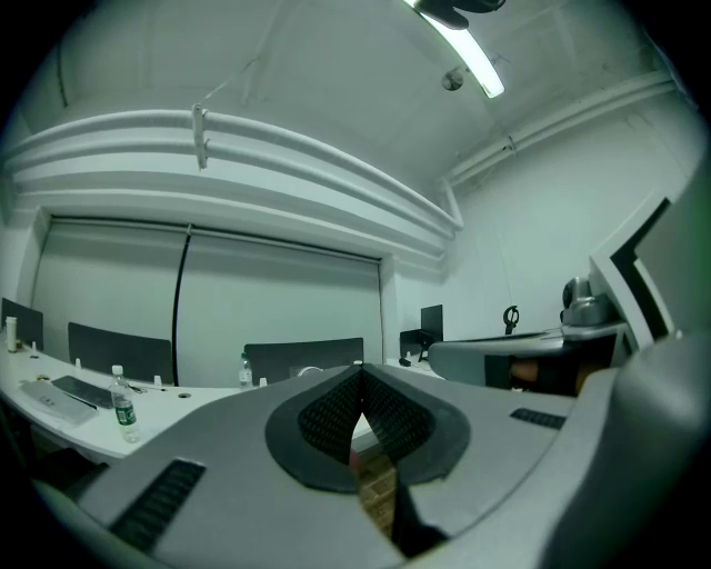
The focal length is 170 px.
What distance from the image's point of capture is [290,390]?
0.231 ft

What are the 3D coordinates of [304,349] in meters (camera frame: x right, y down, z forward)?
(-0.324, 0.416, 0.972)

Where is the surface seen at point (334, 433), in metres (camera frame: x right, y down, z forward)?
(-0.012, 0.080, 0.070)

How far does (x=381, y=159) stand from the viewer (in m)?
1.923

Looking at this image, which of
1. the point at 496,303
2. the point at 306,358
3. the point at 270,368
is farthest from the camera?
the point at 496,303

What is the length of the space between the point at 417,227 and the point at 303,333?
167.8 centimetres

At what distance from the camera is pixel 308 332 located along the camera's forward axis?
127.6 cm

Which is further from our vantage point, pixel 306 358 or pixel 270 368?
pixel 306 358

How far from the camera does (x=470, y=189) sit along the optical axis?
2.002m

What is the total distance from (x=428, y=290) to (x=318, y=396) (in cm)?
209.2

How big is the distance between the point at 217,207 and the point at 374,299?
5.116 feet

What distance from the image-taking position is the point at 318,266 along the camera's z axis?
1.450 metres

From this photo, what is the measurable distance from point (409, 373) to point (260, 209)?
4.425 ft

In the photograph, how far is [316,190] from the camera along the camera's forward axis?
122.1 cm

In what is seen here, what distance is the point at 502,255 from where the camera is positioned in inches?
64.60

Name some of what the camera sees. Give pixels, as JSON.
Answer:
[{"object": "water bottle", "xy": [124, 402]}]

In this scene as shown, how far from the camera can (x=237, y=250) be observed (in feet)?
3.605

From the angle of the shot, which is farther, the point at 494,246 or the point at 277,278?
the point at 494,246
